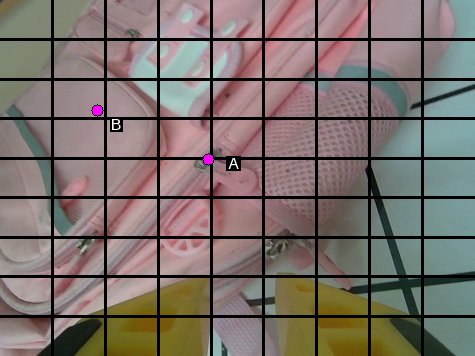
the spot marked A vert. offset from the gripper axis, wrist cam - 0.008 m up
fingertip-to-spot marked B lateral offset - 0.118 m left
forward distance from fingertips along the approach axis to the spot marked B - 0.173 m
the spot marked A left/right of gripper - left
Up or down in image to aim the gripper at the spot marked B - up
